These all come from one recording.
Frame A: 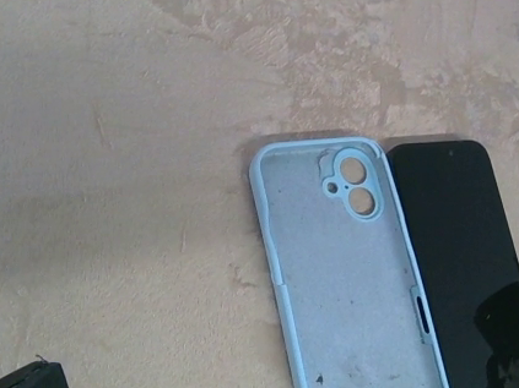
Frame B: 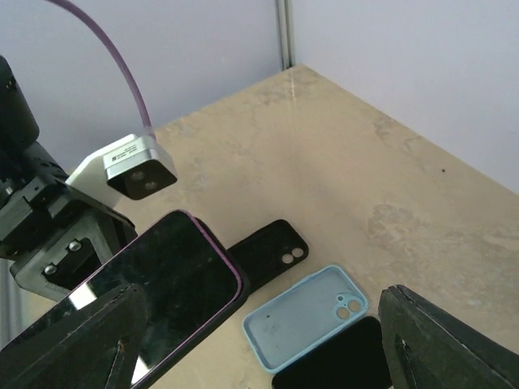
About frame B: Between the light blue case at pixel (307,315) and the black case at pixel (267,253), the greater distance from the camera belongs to the black case.
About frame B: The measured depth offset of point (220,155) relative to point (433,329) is 55.7 centimetres.
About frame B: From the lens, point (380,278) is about 42.0 centimetres away.
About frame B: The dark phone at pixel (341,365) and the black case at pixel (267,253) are 17.2 centimetres apart.
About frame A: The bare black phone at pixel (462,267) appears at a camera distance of 25.5 centimetres.
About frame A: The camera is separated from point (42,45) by 22.9 centimetres.
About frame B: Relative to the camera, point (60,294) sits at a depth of 20.4 centimetres.
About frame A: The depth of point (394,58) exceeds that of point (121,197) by 7.9 centimetres.
